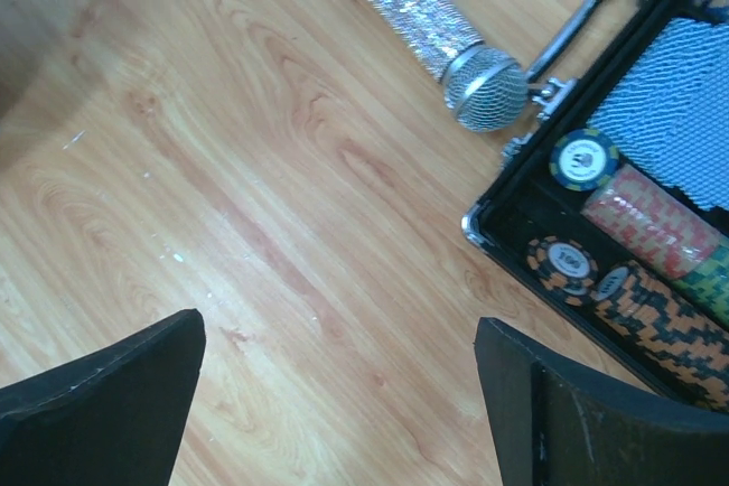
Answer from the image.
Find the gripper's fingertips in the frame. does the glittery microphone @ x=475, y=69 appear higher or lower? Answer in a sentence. In the frame, the glittery microphone @ x=475, y=69 appears higher than the gripper's fingertips.
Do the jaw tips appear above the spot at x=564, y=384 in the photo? Yes.
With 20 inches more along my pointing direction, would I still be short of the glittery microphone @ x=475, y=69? no
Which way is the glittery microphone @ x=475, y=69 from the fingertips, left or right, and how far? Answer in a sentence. Centering the tool tip on the glittery microphone @ x=475, y=69 calls for a sideways translation of 7.8 centimetres to the right.
